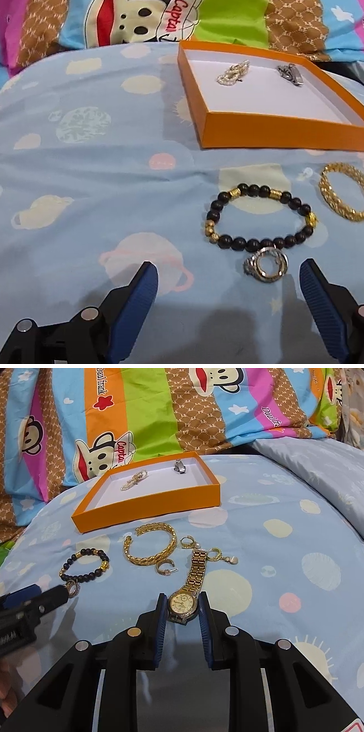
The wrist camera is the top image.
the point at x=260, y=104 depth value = 24.9 cm
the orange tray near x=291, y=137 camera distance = 18.7 cm
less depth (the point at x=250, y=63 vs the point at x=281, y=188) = the point at x=281, y=188
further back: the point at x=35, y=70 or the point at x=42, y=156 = the point at x=35, y=70
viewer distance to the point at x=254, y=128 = 17.7 cm
